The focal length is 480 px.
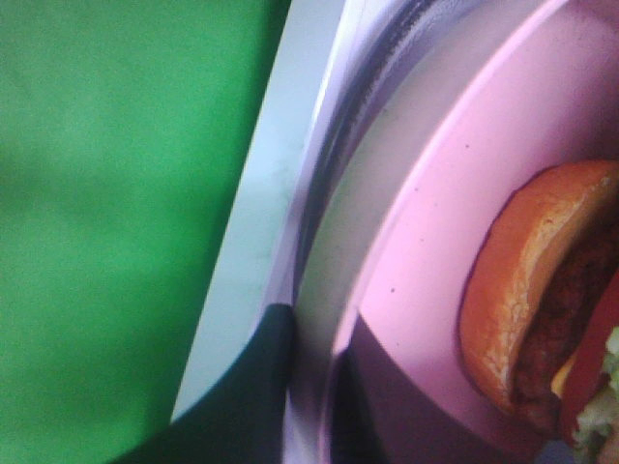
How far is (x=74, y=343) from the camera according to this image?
0.16 m

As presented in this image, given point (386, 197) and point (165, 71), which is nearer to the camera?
point (386, 197)

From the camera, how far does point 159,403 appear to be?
0.18 metres

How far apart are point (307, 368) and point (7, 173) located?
10.1 centimetres

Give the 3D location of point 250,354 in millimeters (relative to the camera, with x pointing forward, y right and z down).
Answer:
(91, -11, 26)

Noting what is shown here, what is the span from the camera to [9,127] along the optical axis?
0.14m

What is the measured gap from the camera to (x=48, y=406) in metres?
0.16

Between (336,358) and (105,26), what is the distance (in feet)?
0.39

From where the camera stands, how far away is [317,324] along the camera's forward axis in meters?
0.10

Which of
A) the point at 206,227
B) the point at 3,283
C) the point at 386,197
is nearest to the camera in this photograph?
the point at 386,197

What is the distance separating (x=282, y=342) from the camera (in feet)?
0.32

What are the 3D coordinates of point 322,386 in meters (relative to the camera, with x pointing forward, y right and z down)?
(0.098, 0.003, 0.035)

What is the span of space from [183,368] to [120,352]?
0.03 meters

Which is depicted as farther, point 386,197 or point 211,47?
point 211,47

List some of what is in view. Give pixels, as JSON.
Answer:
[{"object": "glass turntable", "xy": [354, 185]}, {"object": "burger", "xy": [536, 299]}, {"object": "pink plate", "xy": [435, 232]}]

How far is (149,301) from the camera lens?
173mm

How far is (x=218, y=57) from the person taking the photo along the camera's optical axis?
0.17m

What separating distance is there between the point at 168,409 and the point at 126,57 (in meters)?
0.13
